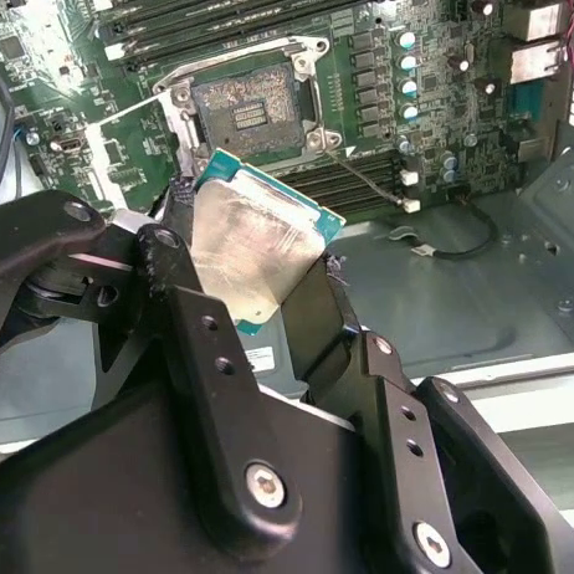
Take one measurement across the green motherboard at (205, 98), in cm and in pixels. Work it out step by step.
Actual size ≈ 30.3 cm
Opposite edges: (15, 98), (539, 98)
Apparent size = 539 − 15 = 524 px
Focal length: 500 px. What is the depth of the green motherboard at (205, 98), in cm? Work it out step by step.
Distance from the camera = focal length × actual size / apparent size = 500 × 30.3 / 524 = 28.9 cm
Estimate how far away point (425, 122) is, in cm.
29.6
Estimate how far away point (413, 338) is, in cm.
24.9
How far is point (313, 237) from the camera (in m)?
0.146
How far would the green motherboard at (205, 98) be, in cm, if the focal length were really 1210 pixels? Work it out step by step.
Distance from the camera = focal length × actual size / apparent size = 1210 × 30.3 / 524 = 70.0 cm
